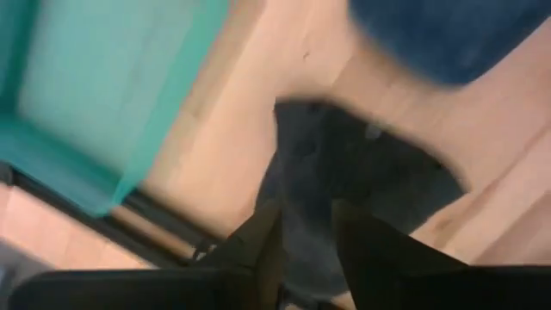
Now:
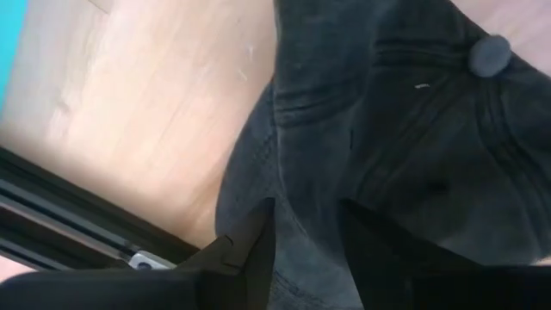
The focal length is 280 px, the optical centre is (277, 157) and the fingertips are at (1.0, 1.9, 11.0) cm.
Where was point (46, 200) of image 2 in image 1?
[161, 218]
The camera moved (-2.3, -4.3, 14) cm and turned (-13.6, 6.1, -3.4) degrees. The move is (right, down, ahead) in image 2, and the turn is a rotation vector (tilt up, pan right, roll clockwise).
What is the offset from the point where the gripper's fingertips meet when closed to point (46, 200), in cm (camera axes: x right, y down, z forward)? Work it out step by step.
In image 1: (161, 218)
Lens distortion: small
With the camera's turn undone = (161, 218) rotated by (13.6, -6.1, 3.4) degrees = (126, 144)
Disparity in x = 126 - 46 = 80 px
Pixels from centre = 126 - 277 = -151 px
Depth = (focal length × move right - pixels from centre × move ahead) / disparity = (280 × (-2.3) - (-151) × 14) / 80 = (-644 - (-2114)) / 80 = 1470 / 80 = 18.4 cm
Right of the camera ≈ -15.5 cm
Down from the camera ≈ 2.8 cm
Offset = (right, down, depth) - fingertips = (-15.5, 2.8, 18.4) - (1.0, 1.9, 11.0) = (-16.5, 0.9, 7.4) cm
Would closing now pinch that exact spot? no
